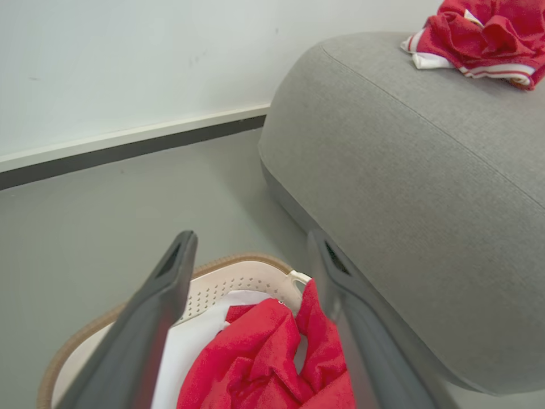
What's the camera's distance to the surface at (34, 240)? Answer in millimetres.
426
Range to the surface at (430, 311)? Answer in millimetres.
373
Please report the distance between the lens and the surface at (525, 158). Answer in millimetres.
311
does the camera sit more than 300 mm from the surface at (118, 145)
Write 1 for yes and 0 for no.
1
